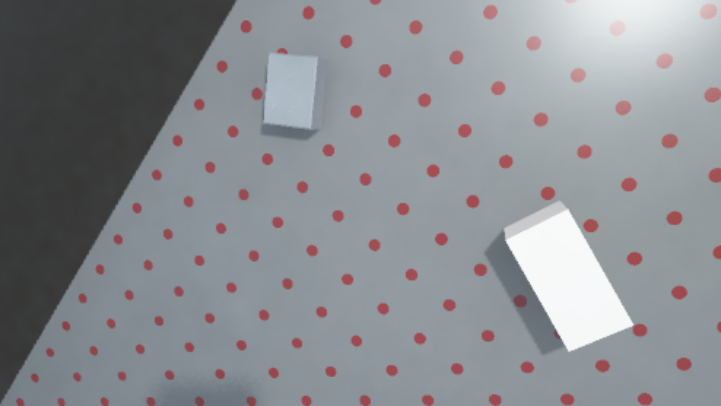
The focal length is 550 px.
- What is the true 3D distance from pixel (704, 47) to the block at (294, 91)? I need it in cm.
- 25.1 cm.
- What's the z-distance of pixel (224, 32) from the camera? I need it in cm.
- 40.0 cm.
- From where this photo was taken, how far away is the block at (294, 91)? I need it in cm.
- 37.0 cm.
